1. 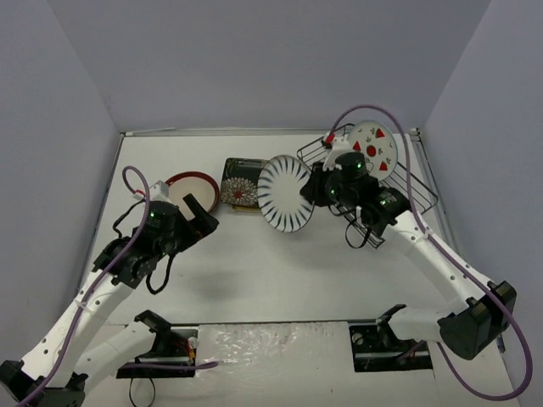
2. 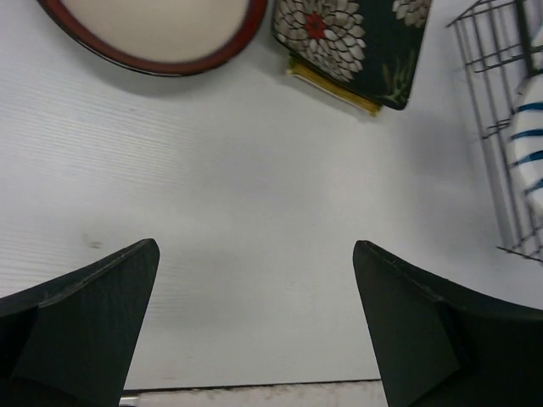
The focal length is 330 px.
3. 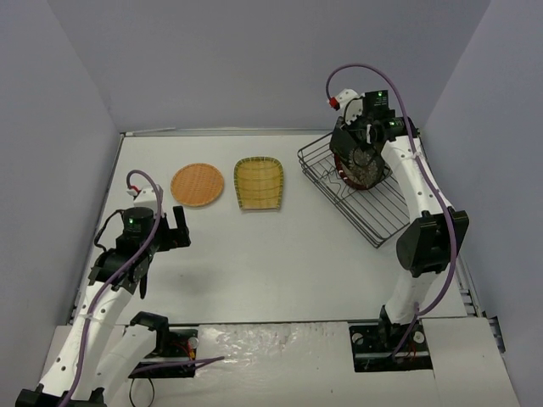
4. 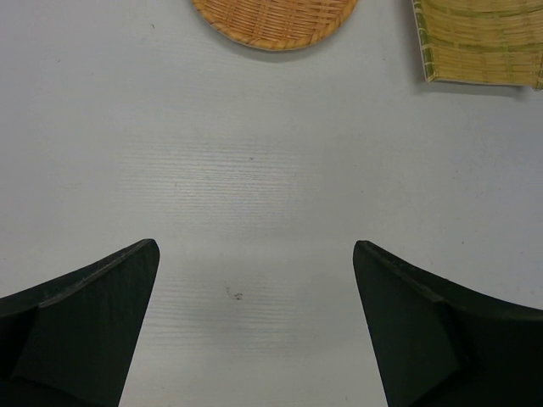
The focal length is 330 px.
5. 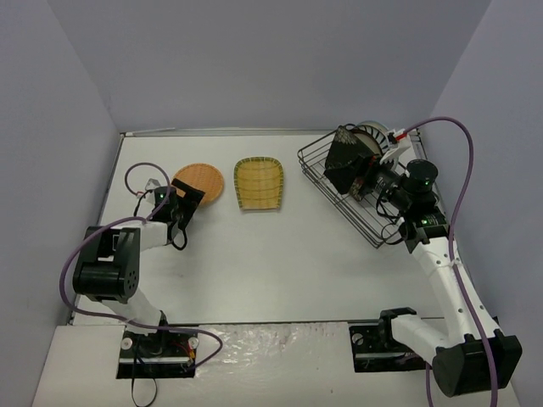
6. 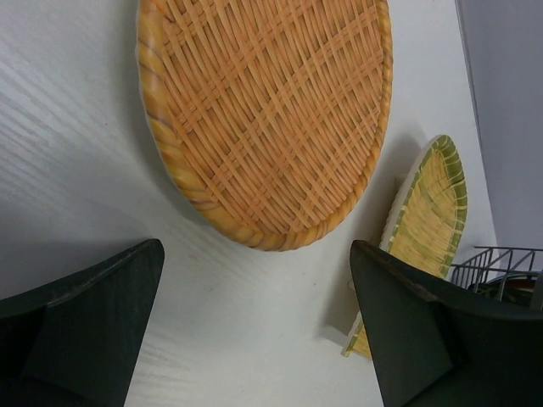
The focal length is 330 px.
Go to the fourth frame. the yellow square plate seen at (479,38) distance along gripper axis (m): 0.26
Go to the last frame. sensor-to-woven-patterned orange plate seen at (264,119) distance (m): 0.17
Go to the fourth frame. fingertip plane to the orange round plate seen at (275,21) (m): 0.25
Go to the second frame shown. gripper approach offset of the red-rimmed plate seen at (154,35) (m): 0.24
